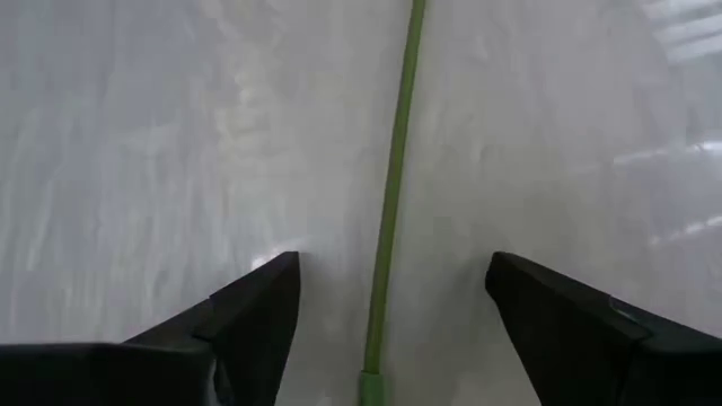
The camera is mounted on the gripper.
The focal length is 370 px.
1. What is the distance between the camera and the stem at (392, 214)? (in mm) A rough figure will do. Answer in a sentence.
The range from the camera to the stem at (392, 214) is 110 millimeters.
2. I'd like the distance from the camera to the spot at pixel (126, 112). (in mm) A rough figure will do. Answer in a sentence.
From the viewpoint of this photo, the spot at pixel (126, 112) is 116 millimeters away.
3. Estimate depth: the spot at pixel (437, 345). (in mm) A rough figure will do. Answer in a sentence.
The estimated depth of the spot at pixel (437, 345) from the camera is 105 millimeters.
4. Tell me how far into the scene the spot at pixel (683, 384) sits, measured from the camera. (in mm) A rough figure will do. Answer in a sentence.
The distance between the lens and the spot at pixel (683, 384) is 50 millimeters.
